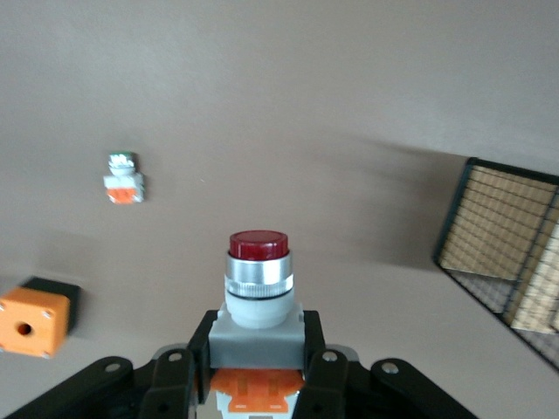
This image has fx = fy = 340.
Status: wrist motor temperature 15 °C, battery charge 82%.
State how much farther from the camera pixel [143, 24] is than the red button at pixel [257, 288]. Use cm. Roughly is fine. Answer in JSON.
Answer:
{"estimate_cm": 27}
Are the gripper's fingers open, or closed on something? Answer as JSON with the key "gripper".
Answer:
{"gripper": "closed on something"}
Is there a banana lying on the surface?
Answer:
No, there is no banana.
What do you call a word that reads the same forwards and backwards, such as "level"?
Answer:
A word that reads the same in both directions is called a palindrome.
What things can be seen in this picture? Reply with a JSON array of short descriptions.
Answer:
["grey and orange button unit with a red top", "grey and orange button unit with a green top", "orange and black block with a hole", "black wire mesh basket with a tan lining", "black gripper fingers"]
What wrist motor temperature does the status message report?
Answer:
The wrist motor temperature is reported as 15 °C.
